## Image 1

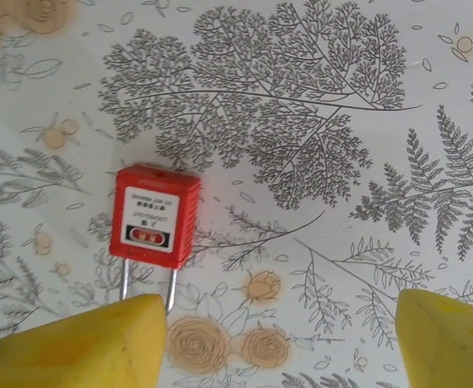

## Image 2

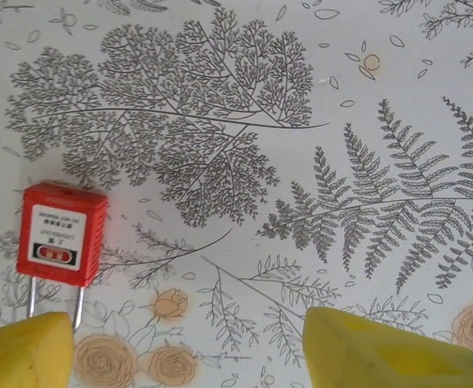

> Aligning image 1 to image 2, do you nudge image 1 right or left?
left
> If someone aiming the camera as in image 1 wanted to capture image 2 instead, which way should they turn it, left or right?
right
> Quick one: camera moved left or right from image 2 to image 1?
left
